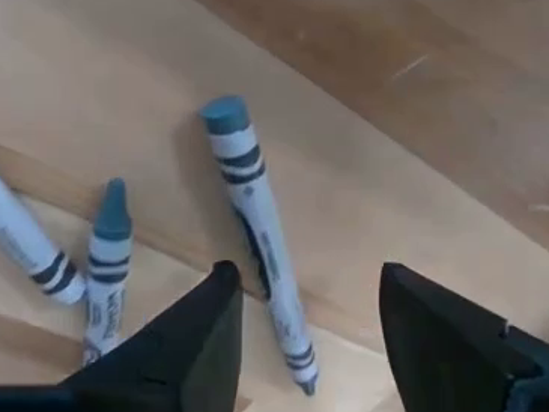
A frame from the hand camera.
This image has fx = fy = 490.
Depth of the spot at pixel column 471, row 134 from the viewer (cm)?
10.7 centimetres.
I'd like the distance from the camera to the blue-grey crayon at column 260, row 251. Answer in cm.
11.4 centimetres.
From the camera's point of view, is the spot at pixel column 531, row 106 more than 5 centimetres away? True or false?
True.
Along the viewing direction, how far away is the spot at pixel column 297, row 352 (cm)?
13.5 centimetres.
ok so the spot at pixel column 333, row 169 and the spot at pixel column 35, row 5, which one is further away from the camera in this shot
The spot at pixel column 333, row 169.
Depth to the spot at pixel column 500, row 287, please. Answer in cm.
13.6 centimetres.
How distant is the blue-grey crayon at column 260, row 251 from the spot at pixel column 35, row 5 (cm)?
6.7 centimetres.
How far is the spot at pixel column 0, row 260 from me, looking through this camera (cm)?
10.9 centimetres.
